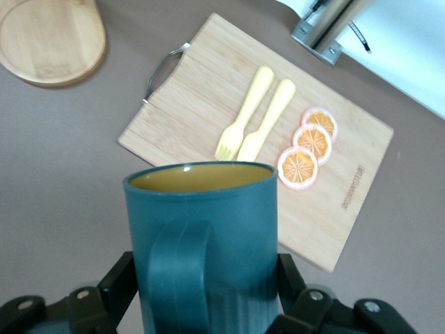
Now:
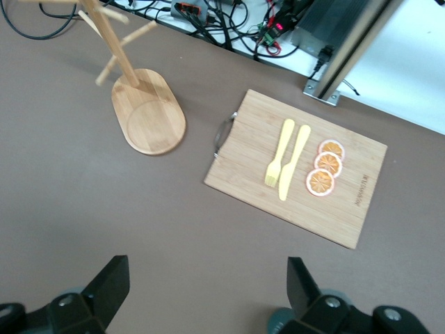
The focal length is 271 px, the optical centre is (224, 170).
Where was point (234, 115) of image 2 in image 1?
[185, 46]
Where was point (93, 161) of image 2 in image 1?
out of view
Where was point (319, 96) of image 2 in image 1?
[312, 45]
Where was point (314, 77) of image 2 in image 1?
[309, 20]
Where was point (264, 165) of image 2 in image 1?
[218, 129]
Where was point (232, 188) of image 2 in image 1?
[162, 157]
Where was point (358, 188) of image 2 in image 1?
[349, 183]
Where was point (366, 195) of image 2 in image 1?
[358, 196]
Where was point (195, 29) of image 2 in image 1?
out of view
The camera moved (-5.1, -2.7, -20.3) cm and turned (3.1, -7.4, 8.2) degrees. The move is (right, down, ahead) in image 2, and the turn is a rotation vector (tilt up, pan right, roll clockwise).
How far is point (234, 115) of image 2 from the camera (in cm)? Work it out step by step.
In image 1: (185, 46)
Lens distortion: small
Corrected for the turn = (185, 46) rotated by (-3.1, 7.4, -8.2) degrees = (205, 69)
Parallax in y = 69 - 115 = -46 px
Pixels from centre = 69 - 170 = -101 px
Depth = (focal length · move down - pixels from centre · move ahead) / parallax = (271 · (-2.7) - (-101) · (-20.3)) / (-46) = (-731.7 - 2050.3) / (-46) = -2782 / (-46) = 60.5 cm
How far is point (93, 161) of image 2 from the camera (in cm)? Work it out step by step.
In image 1: out of view, so can't triangulate
Estimated depth ≈ 58.3 cm
